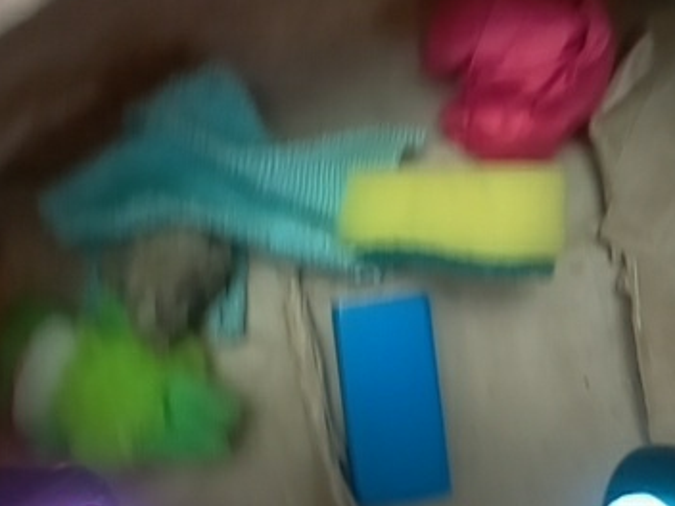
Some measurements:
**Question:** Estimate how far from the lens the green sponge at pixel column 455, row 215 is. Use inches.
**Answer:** Maybe 6.4 in.

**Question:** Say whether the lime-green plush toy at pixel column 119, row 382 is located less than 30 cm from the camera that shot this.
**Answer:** Yep

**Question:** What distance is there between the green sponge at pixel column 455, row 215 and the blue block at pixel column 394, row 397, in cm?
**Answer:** I get 6.0 cm.

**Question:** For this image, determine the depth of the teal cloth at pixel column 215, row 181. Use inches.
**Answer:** It's roughly 6.9 in from the lens.

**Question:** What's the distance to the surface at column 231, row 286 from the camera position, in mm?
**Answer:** It's 197 mm away.

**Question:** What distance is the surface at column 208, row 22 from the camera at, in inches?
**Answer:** About 6.9 in from the camera.

